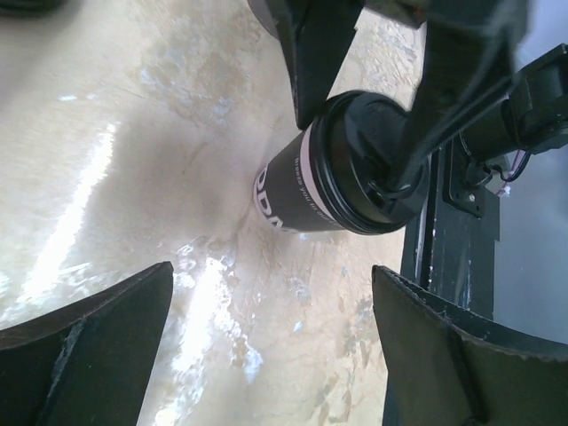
Where along the depth axis is the cup at (337, 177), counting from the camera? Reply in plain English. Somewhere near 18.5 cm.
Tell me how far into the scene the spot at pixel (196, 300) sits, measured from the camera. Reply in plain English. Around 24.7 cm.
Does the spot at pixel (317, 51) fall at a range of less than 30 cm from the camera? Yes
Does the spot at pixel (343, 330) sit beyond the 20 cm mark from the camera? Yes
The spot at pixel (555, 258) or the spot at pixel (153, 388): which one is farther away from the camera? Reply in plain English. The more distant is the spot at pixel (555, 258).
camera distance: the spot at pixel (421, 183) less than the spot at pixel (429, 263)? Yes
How far is the spot at pixel (421, 183) from the cup at (337, 177)? Reply in plain English. Approximately 6.0 cm.
The spot at pixel (317, 51) is how far from the spot at pixel (196, 300)? Reply in plain English. They're about 18.1 cm apart.
